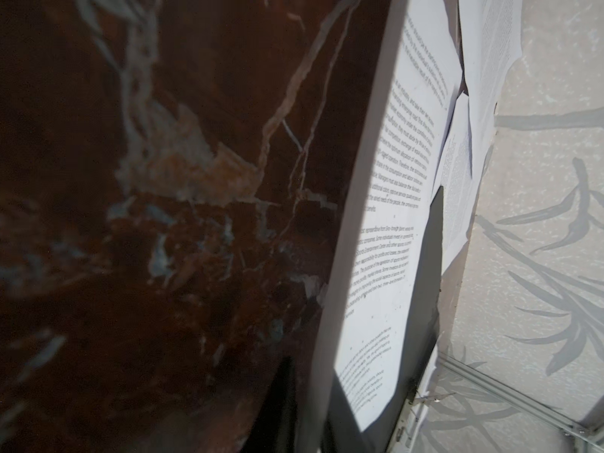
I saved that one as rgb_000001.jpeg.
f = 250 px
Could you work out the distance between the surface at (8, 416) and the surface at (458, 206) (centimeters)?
roughly 40.7 cm
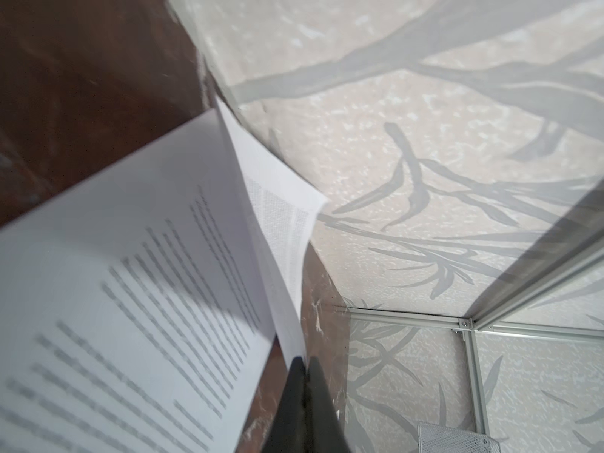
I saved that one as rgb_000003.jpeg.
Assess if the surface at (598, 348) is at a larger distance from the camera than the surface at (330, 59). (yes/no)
yes
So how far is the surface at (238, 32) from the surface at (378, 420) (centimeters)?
roughly 93.0 cm
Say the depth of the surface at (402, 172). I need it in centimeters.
roughly 30.4 cm
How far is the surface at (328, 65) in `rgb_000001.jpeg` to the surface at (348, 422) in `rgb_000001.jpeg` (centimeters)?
roughly 10.1 cm
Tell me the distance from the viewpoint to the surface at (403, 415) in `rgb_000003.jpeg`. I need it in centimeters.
roughly 75.0 cm
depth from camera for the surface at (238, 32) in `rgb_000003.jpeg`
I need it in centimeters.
roughly 19.6 cm
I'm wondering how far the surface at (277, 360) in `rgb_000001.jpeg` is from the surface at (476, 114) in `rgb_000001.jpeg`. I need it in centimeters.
roughly 33.9 cm
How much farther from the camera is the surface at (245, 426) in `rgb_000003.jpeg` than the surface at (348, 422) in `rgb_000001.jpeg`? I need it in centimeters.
16.5 cm
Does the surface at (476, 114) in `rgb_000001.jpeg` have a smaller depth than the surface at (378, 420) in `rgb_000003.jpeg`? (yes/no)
yes
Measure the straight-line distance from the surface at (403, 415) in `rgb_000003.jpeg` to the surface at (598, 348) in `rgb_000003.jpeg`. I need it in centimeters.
roughly 56.9 cm
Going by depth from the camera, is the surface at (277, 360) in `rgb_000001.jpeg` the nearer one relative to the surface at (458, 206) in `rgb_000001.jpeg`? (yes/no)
yes
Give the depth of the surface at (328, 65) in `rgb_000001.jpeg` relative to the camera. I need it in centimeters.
roughly 8.7 cm
